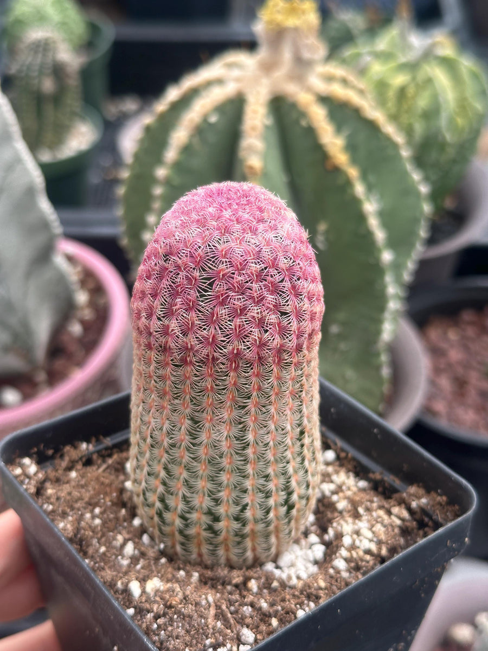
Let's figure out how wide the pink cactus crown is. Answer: 4.9 centimetres
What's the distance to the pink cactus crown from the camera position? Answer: 25.3 centimetres
